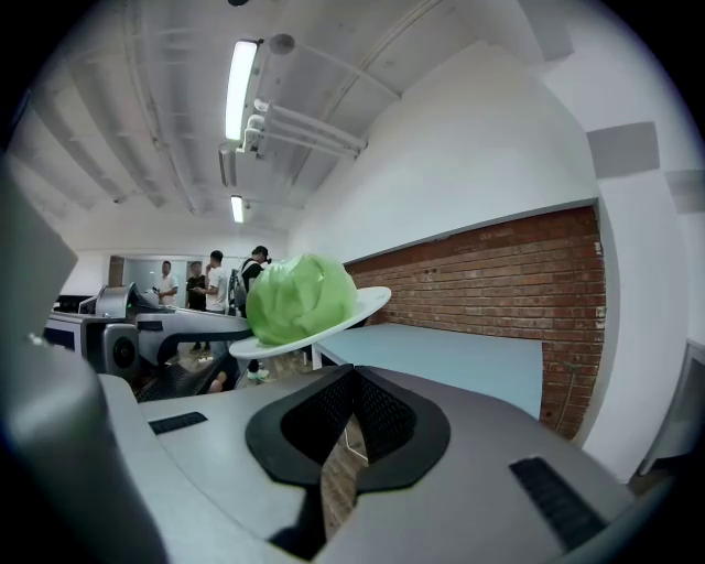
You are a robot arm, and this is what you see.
When the point at 440,263 and the point at 227,213 are compared by distance to the camera, the closer is the point at 440,263.
From the viewpoint of this photo, the point at 422,299 is 1.22 metres away.
The distance from the camera to the point at 270,151 is 1.69 metres.
In this image, the depth of the point at 451,204 is roughly 0.89 metres.
Measured from the camera, the point at 269,210 is 3.59 metres away.
Along the camera's viewing axis, the point at 416,140 is 1.05 metres out.
The point at 451,204 and the point at 416,140 are 0.69 metres apart.
